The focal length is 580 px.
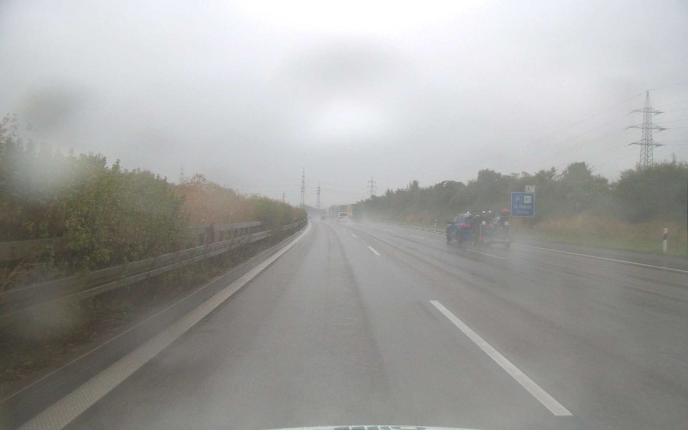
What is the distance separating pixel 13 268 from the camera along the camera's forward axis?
599 cm

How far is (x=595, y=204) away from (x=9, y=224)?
159 ft

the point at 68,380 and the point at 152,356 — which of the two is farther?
the point at 152,356

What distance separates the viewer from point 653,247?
25.4 meters

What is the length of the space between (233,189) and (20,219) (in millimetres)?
13412

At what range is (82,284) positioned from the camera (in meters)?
6.32

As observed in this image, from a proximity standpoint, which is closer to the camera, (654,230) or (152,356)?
(152,356)

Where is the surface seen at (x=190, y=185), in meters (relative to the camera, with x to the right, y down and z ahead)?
(-4.63, -0.72, 16.76)

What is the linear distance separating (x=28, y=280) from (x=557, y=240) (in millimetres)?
47856

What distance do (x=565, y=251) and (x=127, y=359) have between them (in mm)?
47186

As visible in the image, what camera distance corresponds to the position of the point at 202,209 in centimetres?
1446

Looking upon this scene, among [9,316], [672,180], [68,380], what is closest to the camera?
[9,316]

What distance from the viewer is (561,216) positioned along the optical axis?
48844mm

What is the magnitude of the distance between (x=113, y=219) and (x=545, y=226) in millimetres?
46201

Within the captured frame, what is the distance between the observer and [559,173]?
5193cm

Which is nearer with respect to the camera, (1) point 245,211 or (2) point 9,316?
(2) point 9,316

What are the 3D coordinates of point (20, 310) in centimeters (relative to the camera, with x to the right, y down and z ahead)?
(-314, 90, 552)

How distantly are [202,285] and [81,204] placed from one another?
147 inches

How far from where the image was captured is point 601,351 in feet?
21.5

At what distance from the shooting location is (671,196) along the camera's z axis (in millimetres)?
33686

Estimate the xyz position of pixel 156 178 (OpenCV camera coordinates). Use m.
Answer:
(-3.28, -0.52, 9.83)

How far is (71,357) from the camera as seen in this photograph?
564cm

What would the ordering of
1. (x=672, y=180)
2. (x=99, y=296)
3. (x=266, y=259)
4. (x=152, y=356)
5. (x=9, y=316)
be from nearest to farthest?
(x=9, y=316) < (x=152, y=356) < (x=99, y=296) < (x=266, y=259) < (x=672, y=180)
